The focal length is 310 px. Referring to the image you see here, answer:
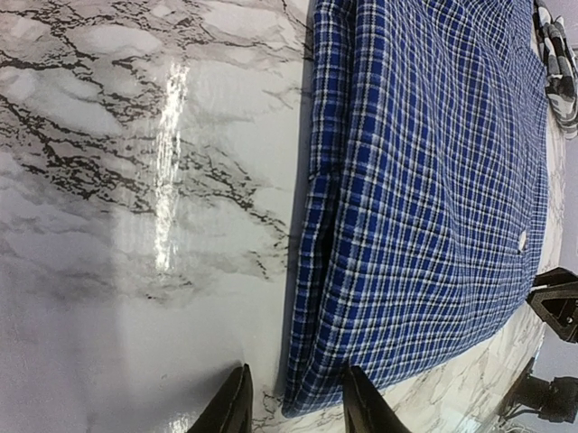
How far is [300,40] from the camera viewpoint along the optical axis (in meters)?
0.094

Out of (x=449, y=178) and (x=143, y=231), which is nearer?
(x=143, y=231)

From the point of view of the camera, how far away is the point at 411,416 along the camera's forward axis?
0.170 metres

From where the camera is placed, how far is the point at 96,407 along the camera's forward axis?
0.068 m

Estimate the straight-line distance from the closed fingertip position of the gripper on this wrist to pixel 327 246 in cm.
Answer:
4.7

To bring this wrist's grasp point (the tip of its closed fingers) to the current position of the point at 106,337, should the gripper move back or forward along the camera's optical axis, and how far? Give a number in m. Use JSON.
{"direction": "back", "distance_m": 0.023}

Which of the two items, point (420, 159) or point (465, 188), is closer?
point (420, 159)

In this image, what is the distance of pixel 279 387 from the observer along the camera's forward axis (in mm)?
104

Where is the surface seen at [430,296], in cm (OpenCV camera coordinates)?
(5.7, 3.1, 11.6)

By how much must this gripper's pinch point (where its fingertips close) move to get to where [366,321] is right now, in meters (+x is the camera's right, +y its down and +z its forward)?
(0.023, -0.020, 0.004)

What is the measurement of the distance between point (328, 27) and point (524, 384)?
674 mm

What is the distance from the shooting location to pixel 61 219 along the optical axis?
0.062 m

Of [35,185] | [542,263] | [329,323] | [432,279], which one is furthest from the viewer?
[542,263]

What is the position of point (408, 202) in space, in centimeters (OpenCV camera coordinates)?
(3.9, -0.7, 10.0)

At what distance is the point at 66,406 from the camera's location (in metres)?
0.062

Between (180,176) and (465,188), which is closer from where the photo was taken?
(180,176)

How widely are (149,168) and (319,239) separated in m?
0.055

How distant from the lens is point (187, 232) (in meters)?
0.081

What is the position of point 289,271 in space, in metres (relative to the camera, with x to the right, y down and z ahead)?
(-0.002, 0.017, 0.102)

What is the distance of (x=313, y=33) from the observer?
0.097 metres

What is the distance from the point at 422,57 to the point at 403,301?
97mm

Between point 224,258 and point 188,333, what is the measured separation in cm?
2.6

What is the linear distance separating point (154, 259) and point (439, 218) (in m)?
0.100

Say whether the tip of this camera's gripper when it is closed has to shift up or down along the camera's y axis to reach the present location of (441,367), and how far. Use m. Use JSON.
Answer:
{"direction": "down", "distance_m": 0.049}

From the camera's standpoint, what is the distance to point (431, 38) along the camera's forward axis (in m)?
0.106

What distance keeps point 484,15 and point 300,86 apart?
5.51 inches

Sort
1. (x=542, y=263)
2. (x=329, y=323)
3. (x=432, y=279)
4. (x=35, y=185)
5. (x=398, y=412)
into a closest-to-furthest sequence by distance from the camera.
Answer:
1. (x=35, y=185)
2. (x=329, y=323)
3. (x=432, y=279)
4. (x=398, y=412)
5. (x=542, y=263)
